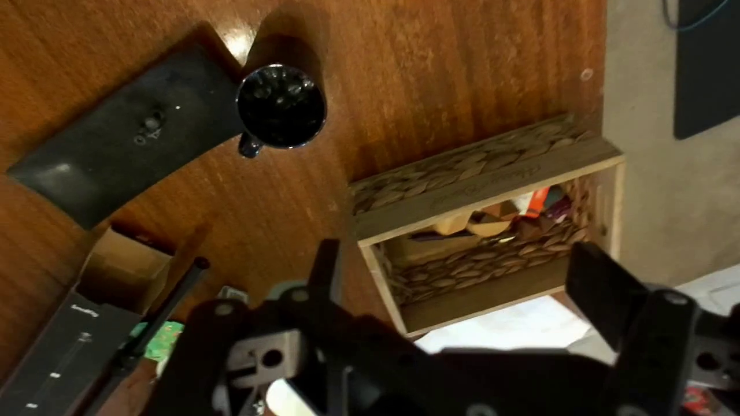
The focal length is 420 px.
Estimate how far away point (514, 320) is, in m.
0.789
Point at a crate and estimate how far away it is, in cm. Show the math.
Location: (548, 153)
Edge pixels: (367, 264), (622, 183)
Apparent size = √((622 − 367)² + (264 − 183)²) = 268 px
Actual size ≈ 30.7 cm
Distance = focal length × actual size ÷ apparent size = 420 × 30.7 ÷ 268 = 48.1 cm
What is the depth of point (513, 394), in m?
0.083
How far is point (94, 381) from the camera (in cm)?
57.4
